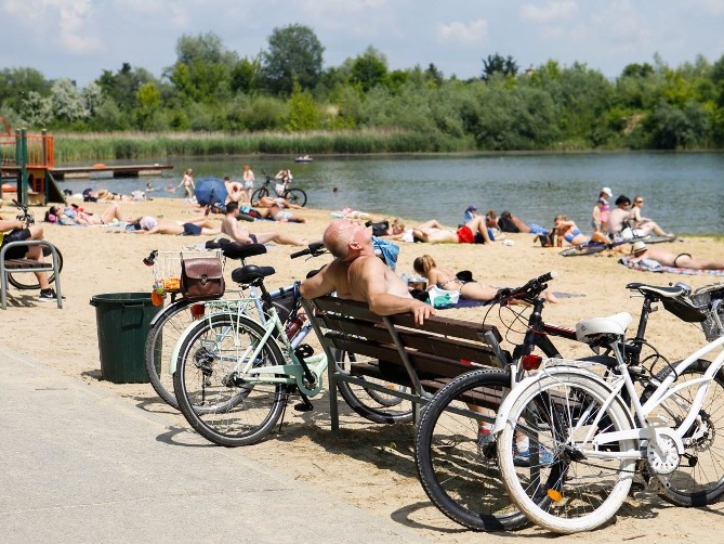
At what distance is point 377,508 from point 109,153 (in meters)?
65.6

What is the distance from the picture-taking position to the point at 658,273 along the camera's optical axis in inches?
643

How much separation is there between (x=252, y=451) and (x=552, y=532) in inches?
75.1

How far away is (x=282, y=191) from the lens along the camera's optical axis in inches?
1319

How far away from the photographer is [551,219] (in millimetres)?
31862

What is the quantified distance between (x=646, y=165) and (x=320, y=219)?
5015 centimetres

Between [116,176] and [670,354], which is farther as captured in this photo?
[116,176]

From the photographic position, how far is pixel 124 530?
4494 millimetres

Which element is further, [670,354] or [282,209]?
[282,209]

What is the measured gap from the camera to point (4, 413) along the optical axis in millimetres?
6438

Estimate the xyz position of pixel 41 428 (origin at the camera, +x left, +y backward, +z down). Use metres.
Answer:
(1.72, -6.11, 0.84)

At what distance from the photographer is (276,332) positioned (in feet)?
20.8

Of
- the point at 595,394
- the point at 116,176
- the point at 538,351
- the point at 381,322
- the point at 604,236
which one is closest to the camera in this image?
the point at 595,394

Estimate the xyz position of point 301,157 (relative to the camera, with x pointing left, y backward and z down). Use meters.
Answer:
(4.13, -77.20, -7.77)

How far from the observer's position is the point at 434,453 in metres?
6.16

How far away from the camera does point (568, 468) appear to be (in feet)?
15.9

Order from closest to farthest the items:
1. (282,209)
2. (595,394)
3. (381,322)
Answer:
(595,394) → (381,322) → (282,209)

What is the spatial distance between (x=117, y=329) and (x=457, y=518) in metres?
3.64

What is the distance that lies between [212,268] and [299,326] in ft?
2.20

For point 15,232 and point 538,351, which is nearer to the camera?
point 538,351

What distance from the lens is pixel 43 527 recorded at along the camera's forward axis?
4.52 meters

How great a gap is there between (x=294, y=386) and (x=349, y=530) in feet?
6.01

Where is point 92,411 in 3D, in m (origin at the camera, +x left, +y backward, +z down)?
(1.56, -6.58, 0.81)
